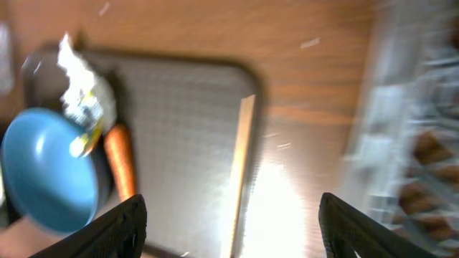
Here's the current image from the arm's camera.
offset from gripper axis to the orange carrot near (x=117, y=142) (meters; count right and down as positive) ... -0.158, 0.085
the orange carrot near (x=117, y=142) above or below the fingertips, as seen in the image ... above
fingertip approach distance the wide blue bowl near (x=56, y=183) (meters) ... 0.260
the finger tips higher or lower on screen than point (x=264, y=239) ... higher
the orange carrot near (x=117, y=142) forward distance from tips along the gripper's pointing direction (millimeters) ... 218
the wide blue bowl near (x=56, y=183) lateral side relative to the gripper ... left
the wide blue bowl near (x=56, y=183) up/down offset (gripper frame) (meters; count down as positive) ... 0.190
